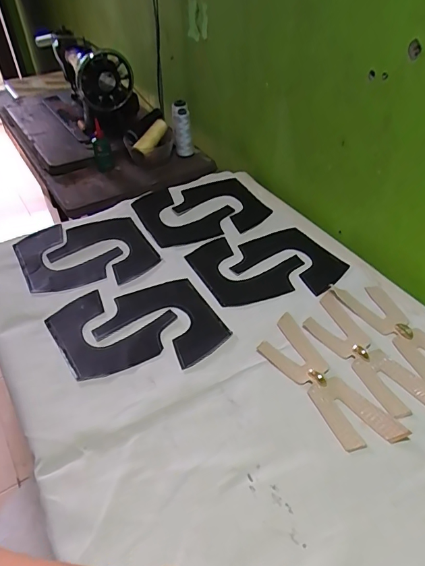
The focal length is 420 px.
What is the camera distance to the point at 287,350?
62.0 centimetres

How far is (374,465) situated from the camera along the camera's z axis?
0.495 meters

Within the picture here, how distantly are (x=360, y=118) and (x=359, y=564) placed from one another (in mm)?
614

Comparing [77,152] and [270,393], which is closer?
[270,393]

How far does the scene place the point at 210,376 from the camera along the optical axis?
23.44 inches

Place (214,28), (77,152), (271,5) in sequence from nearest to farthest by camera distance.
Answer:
(271,5)
(214,28)
(77,152)

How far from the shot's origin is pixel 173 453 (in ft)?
1.686

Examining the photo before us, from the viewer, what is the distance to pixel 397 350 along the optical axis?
2.017 ft

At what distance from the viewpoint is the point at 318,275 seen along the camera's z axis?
28.70 inches

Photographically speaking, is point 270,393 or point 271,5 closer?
point 270,393

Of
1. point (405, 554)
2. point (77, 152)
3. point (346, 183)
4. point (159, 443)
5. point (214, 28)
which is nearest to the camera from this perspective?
point (405, 554)

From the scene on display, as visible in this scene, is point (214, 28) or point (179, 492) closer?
point (179, 492)

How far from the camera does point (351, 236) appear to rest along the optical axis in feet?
2.681

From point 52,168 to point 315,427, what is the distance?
844 millimetres

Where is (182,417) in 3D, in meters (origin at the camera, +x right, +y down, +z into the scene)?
(-0.039, 0.176, 0.548)

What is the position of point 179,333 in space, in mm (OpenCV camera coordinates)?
(-51, 79, 654)

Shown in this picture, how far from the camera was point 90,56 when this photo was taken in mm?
919

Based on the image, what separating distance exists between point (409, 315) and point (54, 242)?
0.650m

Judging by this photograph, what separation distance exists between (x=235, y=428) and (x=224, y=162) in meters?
0.738

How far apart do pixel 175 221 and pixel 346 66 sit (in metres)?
0.411

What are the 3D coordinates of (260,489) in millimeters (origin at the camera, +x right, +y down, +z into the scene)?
(55, 240, 486)

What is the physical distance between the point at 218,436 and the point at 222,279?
0.290m

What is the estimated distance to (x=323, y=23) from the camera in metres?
0.677
